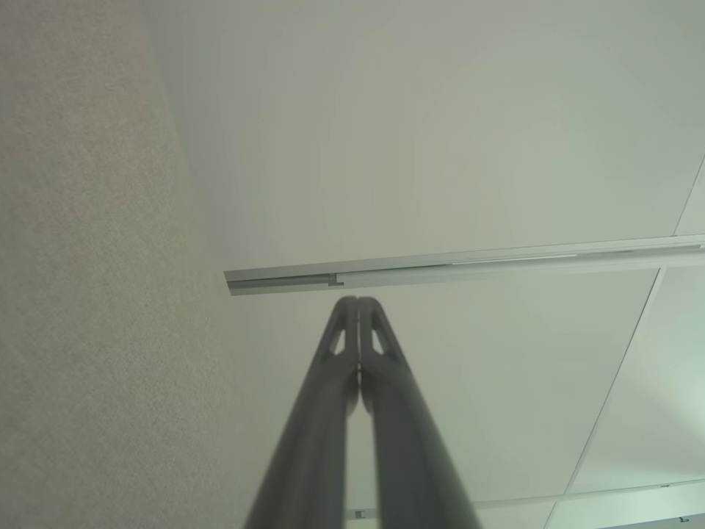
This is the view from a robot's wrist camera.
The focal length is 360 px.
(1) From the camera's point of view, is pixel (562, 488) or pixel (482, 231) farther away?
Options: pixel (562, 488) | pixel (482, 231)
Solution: pixel (562, 488)
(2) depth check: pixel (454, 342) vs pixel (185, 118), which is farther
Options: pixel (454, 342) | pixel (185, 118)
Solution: pixel (454, 342)
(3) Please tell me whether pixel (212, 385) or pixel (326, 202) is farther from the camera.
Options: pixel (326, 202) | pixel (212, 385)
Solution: pixel (326, 202)
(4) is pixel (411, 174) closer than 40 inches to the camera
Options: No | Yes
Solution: Yes
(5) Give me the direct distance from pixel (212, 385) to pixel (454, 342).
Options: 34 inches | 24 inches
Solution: 24 inches
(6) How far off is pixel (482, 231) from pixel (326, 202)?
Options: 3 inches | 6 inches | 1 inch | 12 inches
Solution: 12 inches
